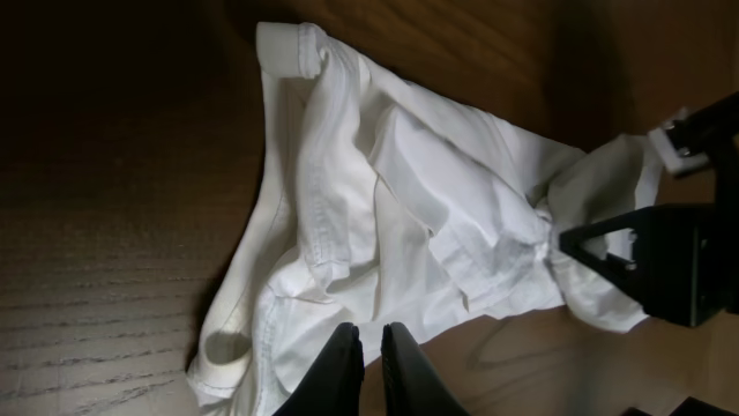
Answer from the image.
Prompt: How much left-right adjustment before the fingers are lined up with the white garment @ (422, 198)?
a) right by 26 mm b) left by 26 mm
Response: a

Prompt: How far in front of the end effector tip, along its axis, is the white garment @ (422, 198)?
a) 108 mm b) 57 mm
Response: a

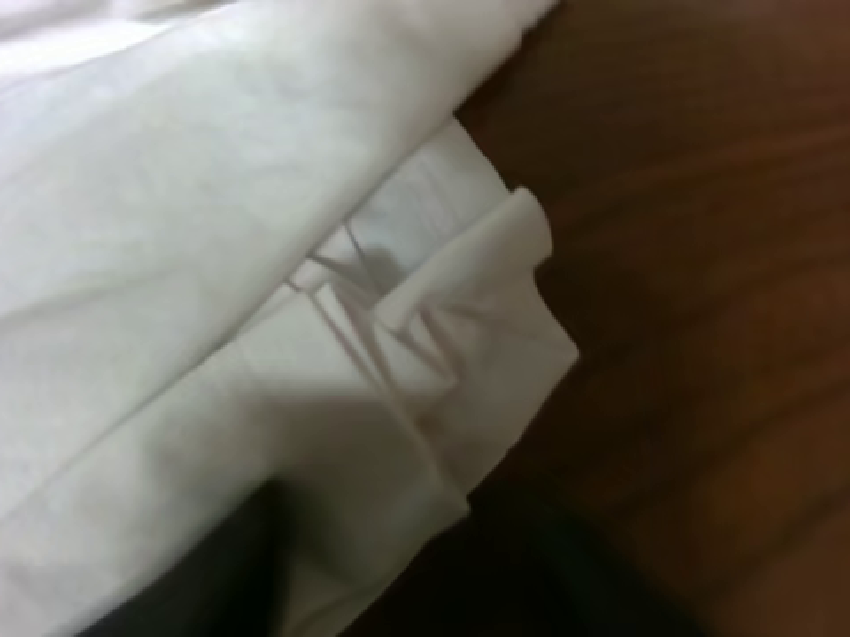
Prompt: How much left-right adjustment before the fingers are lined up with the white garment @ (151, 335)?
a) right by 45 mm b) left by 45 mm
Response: b

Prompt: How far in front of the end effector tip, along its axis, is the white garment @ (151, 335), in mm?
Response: 19 mm

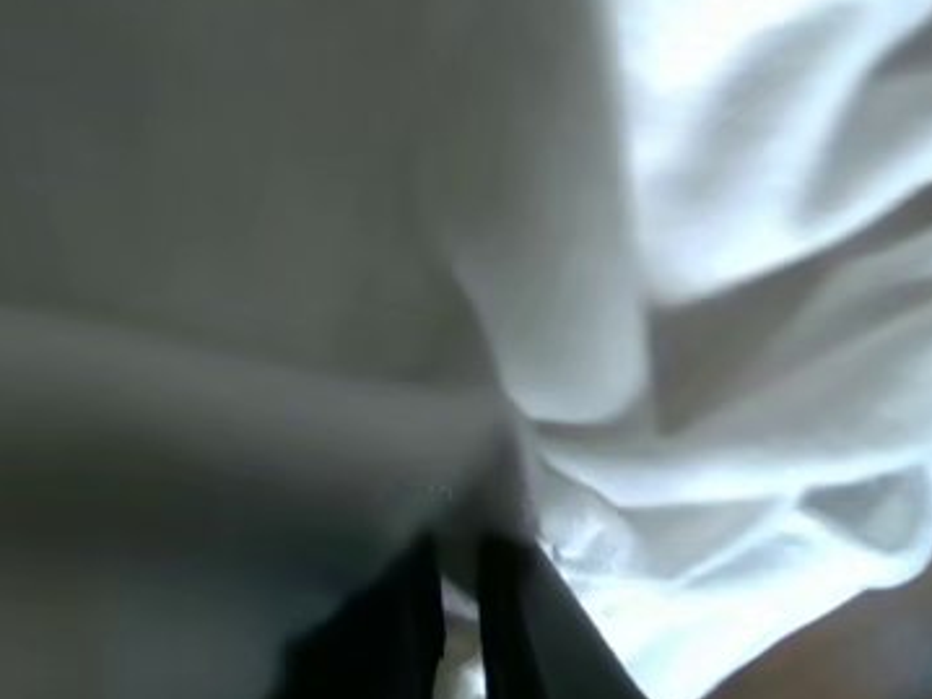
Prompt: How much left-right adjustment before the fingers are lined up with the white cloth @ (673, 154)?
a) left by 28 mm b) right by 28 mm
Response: b

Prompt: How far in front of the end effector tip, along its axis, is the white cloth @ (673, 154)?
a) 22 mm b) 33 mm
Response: b

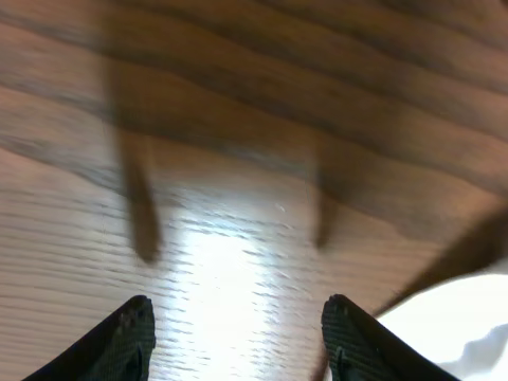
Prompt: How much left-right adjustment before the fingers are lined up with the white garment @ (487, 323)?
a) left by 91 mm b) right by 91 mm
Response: b

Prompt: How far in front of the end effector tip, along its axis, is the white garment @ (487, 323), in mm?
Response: 20 mm

